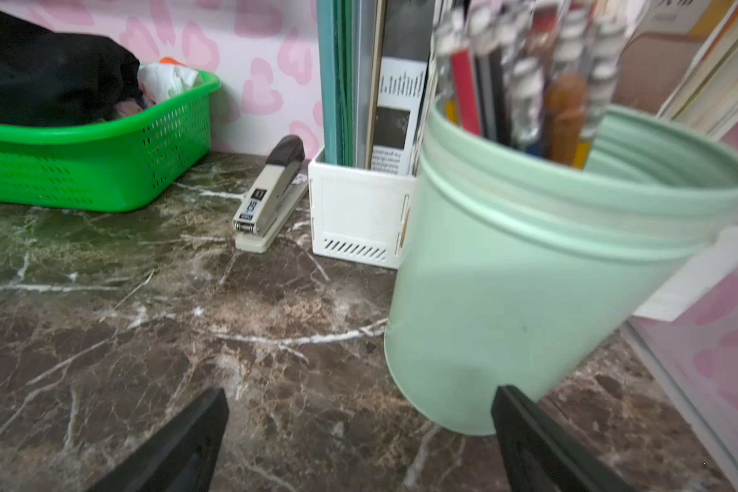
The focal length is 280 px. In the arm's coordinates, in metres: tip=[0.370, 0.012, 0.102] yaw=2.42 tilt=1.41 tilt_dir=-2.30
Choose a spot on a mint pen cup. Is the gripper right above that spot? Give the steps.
Mint pen cup: pixel (540, 277)
Where the gripper would land: (348, 491)
Error right in the image: about 0.060 m
Error up in the image: about 0.023 m
Image right, in the arm's axes = (cos(yaw), sin(yaw)) = (cos(2.42), sin(2.42)) = (-0.751, 0.661)
Image up, in the arm's axes = (-sin(yaw), cos(yaw)) = (-0.661, -0.751)
Move = error right * image right + error up * image up = 0.060 * (-0.751, 0.661) + 0.023 * (-0.661, -0.751) = (-0.060, 0.022) m
Goal = tip + move = (0.370, 0.012) + (-0.060, 0.022) = (0.310, 0.034) m
Distance to move = sqrt((-0.060)^2 + 0.022^2) = 0.064 m
Lined up (within 0.02 m)? 0.064 >= 0.02, so no
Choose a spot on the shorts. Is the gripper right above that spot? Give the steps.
Shorts: pixel (43, 77)
Where the gripper would land: (348, 491)
Error right in the image: about -0.283 m
Error up in the image: about 0.229 m
Image right, in the arm's axes = (cos(yaw), sin(yaw)) = (cos(2.42), sin(2.42)) = (-0.751, 0.661)
Image up, in the arm's axes = (-sin(yaw), cos(yaw)) = (-0.661, -0.751)
Move = error right * image right + error up * image up = -0.283 * (-0.751, 0.661) + 0.229 * (-0.661, -0.751) = (0.061, -0.359) m
Goal = tip + move = (0.370, 0.012) + (0.061, -0.359) = (0.431, -0.347) m
Distance to move = sqrt(0.061^2 + (-0.359)^2) = 0.364 m
Lined up (within 0.02 m)? 0.364 >= 0.02, so no
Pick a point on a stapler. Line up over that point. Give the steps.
Stapler: pixel (269, 197)
Where the gripper would land: (348, 491)
Error right in the image: about -0.087 m
Error up in the image: about 0.205 m
Image right, in the arm's axes = (cos(yaw), sin(yaw)) = (cos(2.42), sin(2.42)) = (-0.751, 0.661)
Image up, in the arm's axes = (-sin(yaw), cos(yaw)) = (-0.661, -0.751)
Move = error right * image right + error up * image up = -0.087 * (-0.751, 0.661) + 0.205 * (-0.661, -0.751) = (-0.070, -0.211) m
Goal = tip + move = (0.370, 0.012) + (-0.070, -0.211) = (0.300, -0.199) m
Distance to move = sqrt((-0.070)^2 + (-0.211)^2) = 0.222 m
Lined up before moving (within 0.02 m)? 0.222 >= 0.02, so no
